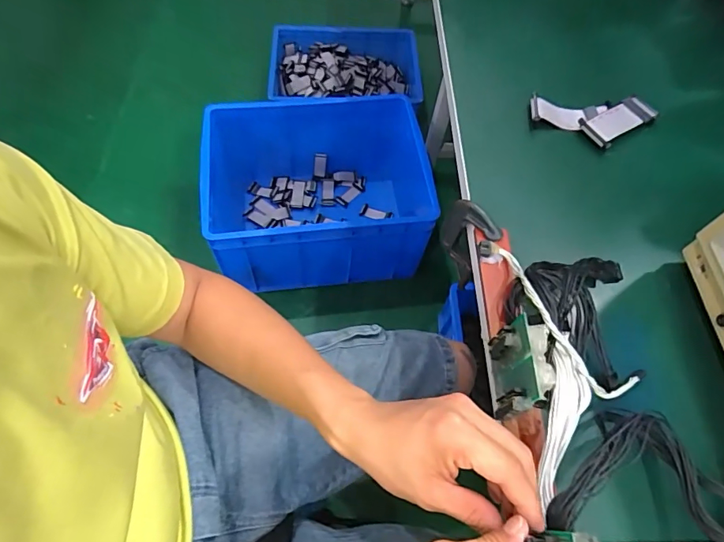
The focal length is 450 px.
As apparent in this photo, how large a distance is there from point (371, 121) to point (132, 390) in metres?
1.076

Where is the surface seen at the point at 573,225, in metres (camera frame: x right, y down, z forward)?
(0.250, -0.054, 0.542)

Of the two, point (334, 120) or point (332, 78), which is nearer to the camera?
point (334, 120)

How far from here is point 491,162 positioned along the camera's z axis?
56.2cm

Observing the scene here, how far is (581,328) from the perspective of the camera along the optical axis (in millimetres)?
387

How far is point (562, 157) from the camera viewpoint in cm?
52.6

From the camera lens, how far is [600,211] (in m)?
0.528

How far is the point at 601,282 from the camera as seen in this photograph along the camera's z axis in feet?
1.418

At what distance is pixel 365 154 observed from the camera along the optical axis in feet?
4.478

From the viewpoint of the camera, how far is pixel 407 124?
1230 mm

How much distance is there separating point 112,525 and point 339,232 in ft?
2.668

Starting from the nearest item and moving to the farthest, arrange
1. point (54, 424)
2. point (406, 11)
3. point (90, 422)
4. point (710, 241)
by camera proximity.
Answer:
point (54, 424) < point (90, 422) < point (710, 241) < point (406, 11)

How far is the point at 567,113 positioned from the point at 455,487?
0.438 meters

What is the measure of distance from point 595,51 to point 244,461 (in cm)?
73.0

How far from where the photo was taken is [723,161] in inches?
21.72

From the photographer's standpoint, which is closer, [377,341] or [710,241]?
[710,241]

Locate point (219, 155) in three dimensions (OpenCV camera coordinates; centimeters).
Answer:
(-39.0, -31.5, 122.5)

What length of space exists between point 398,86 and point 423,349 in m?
1.270

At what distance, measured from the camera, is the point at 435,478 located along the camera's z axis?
0.299m

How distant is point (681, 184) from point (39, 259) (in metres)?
0.623

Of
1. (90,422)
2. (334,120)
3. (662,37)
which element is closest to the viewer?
(90,422)

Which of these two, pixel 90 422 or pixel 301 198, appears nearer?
pixel 90 422

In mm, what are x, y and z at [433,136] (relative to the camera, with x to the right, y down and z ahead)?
(210, -401, 1353)
